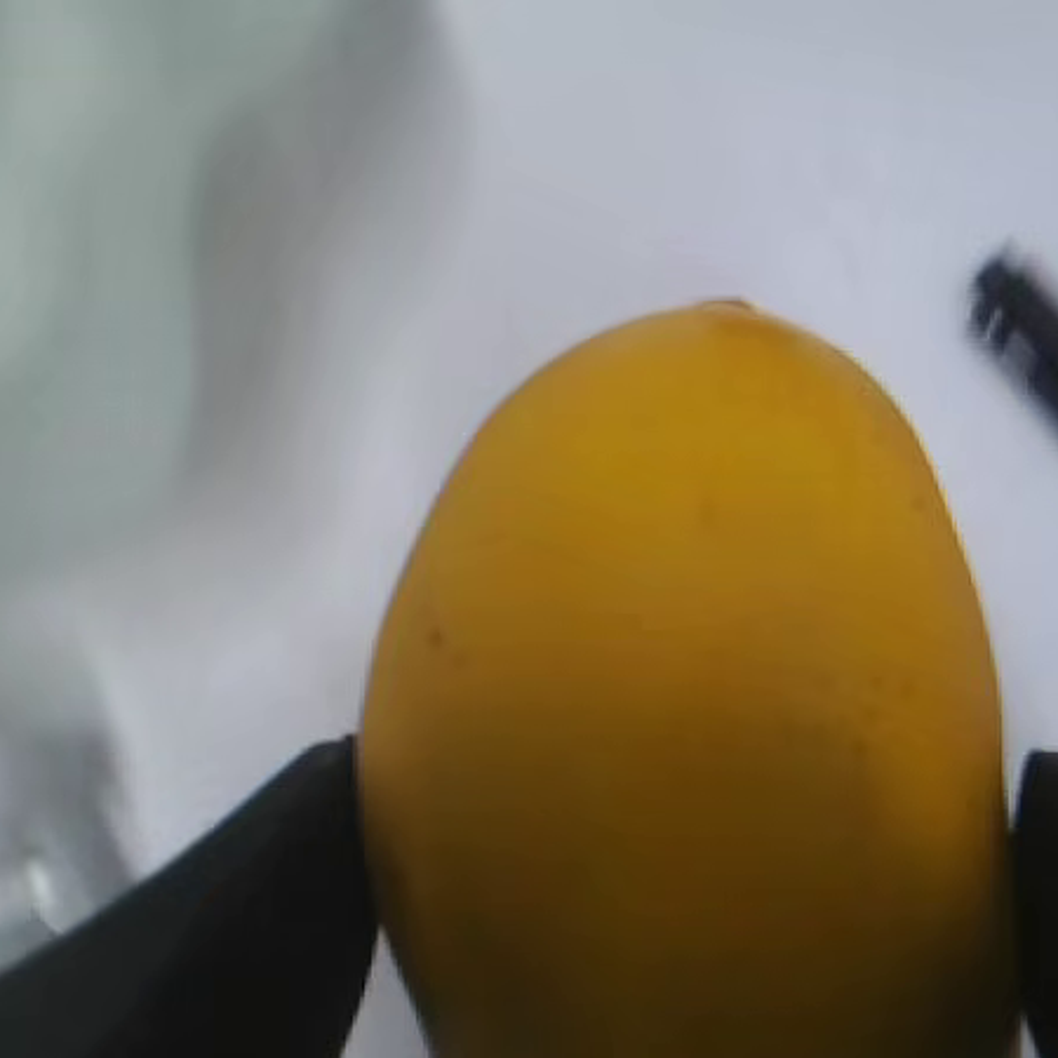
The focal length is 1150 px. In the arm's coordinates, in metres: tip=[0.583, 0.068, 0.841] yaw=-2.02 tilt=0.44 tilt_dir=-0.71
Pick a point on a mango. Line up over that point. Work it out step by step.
Mango: pixel (690, 708)
Going straight down, the gripper lands at: (691, 863)
Error right in the image ≈ -0.005 m
Error up in the image ≈ 0.019 m
Image right, in the arm's axes = (cos(yaw), sin(yaw)) = (cos(-2.02), sin(-2.02)) = (-0.434, -0.901)
Image up, in the arm's axes = (-sin(yaw), cos(yaw)) = (0.901, -0.434)
Move = error right · image right + error up · image up = -0.005 · (-0.434, -0.901) + 0.019 · (0.901, -0.434) = (0.019, -0.004) m
New position = tip + move = (0.583, 0.068) + (0.019, -0.004) = (0.602, 0.064) m
Length of the move = √(0.019² + (-0.004)²) = 0.019 m
Lined up to begin with (within 0.02 m)? 0.019 < 0.02, so yes
